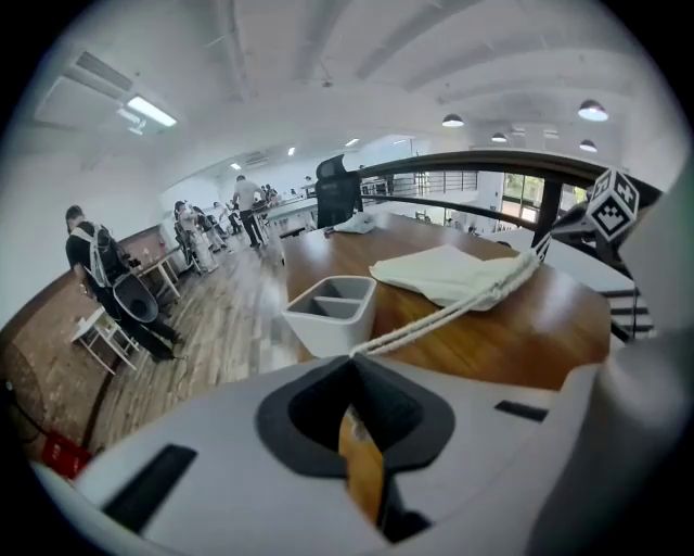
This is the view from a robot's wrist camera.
Operator: Do you have the bag in sight?
Robot: yes
